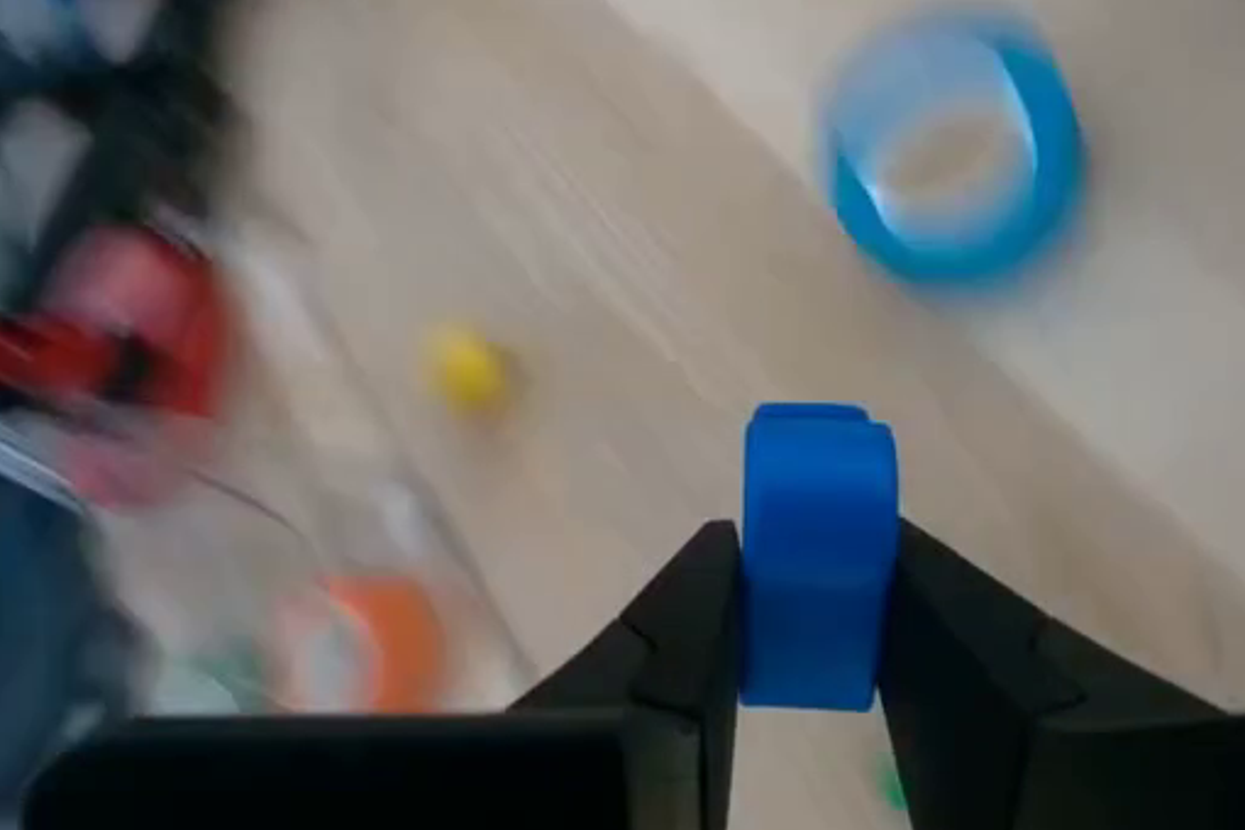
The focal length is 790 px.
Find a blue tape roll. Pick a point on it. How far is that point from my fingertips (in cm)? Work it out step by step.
Where the fingertips would meet: at (800, 550), depth ≈ 10.9 cm
Blue tape roll: at (955, 59), depth ≈ 19.6 cm
Forward = object depth - fingertip depth = 19.6 - 10.9 = 8.7 cm
Right of the fingertips ≈ 4.7 cm
Down from the fingertips ≈ -10.7 cm
Total distance = sqrt(forward^2 + right^2 + down^2) = sqrt(8.7^2 + 4.7^2 + (-10.7)^2) = 14.6 cm
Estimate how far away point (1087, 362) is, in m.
0.20
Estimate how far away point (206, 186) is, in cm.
42.4
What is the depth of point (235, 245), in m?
0.41
